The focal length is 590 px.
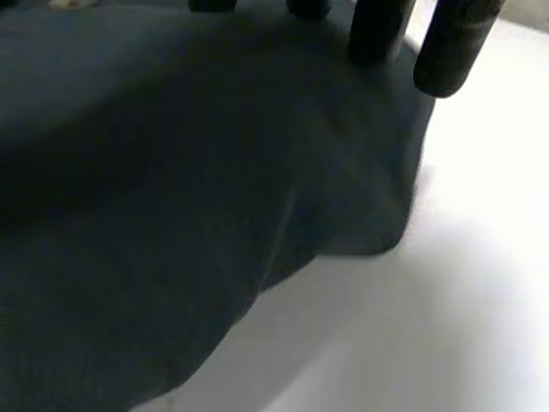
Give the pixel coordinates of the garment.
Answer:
(142, 172)

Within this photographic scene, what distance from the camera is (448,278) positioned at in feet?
0.701

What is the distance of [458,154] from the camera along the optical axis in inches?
11.70

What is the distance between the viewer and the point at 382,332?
0.186 meters

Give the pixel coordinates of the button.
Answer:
[73,2]

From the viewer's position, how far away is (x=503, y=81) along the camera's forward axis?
1.343 feet

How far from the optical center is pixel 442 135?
31.3 cm

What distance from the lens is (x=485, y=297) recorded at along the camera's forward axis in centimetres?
20.8

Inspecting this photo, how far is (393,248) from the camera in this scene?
221mm

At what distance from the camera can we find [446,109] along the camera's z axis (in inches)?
13.58
